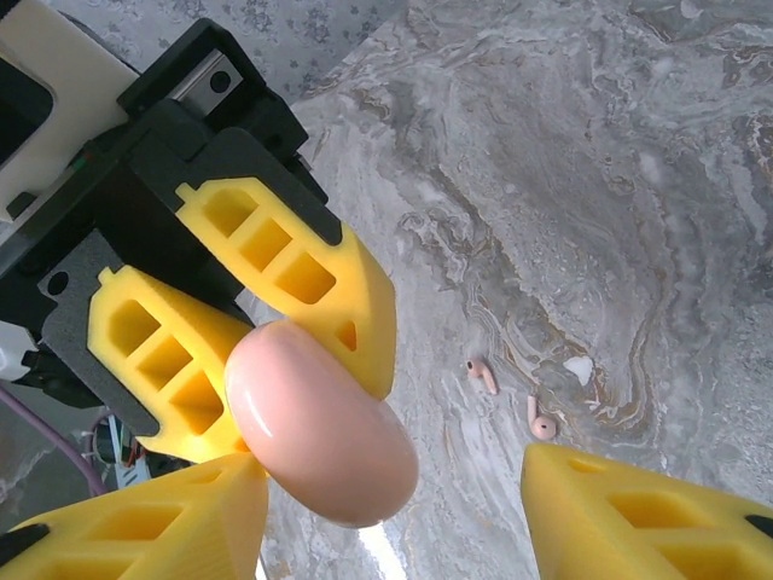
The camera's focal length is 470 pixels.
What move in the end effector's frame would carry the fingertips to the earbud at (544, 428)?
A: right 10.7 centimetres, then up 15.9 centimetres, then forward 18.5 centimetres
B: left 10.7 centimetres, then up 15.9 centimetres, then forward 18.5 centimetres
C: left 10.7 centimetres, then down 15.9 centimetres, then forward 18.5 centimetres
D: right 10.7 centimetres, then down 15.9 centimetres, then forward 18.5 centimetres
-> D
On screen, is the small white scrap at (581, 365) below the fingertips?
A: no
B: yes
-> A
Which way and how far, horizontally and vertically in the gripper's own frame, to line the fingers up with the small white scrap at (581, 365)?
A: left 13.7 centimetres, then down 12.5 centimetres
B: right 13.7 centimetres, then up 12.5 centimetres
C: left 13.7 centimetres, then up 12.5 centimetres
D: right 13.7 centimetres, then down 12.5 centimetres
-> D
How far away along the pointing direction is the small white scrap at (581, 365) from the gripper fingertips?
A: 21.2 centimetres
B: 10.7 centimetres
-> A
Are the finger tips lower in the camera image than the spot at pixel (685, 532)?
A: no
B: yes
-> A
